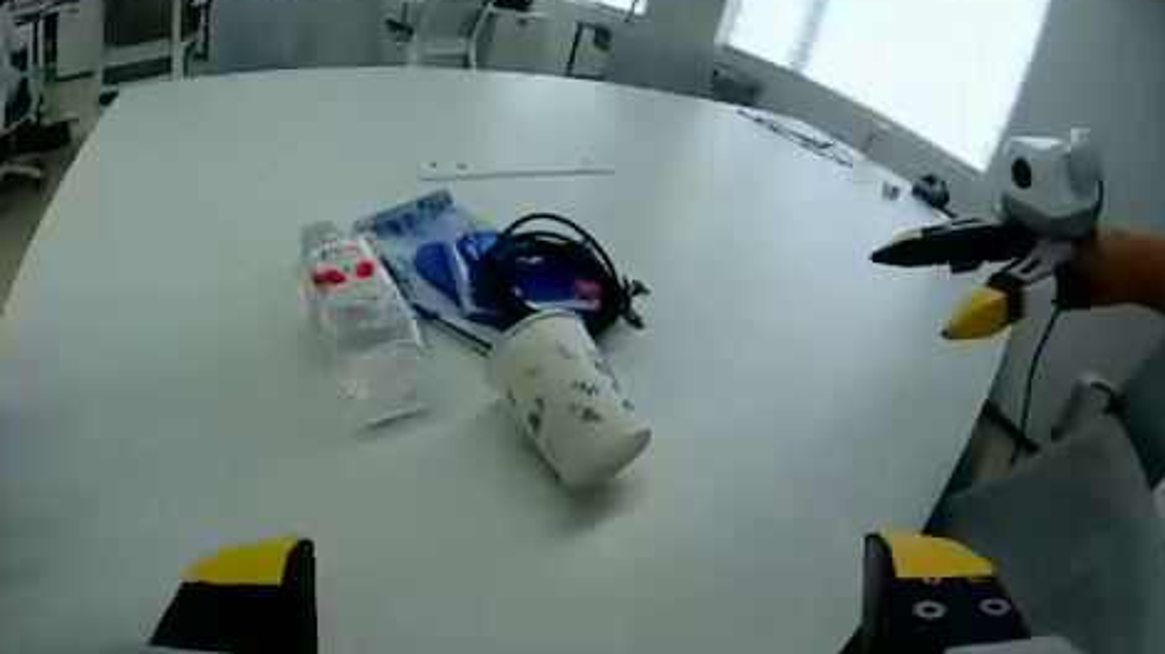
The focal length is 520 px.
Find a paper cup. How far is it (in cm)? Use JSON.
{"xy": [571, 407], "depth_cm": 26.1}
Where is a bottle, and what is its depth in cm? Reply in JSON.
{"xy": [363, 318], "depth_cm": 28.1}
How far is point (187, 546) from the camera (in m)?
0.178
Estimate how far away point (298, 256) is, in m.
0.382
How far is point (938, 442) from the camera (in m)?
0.407
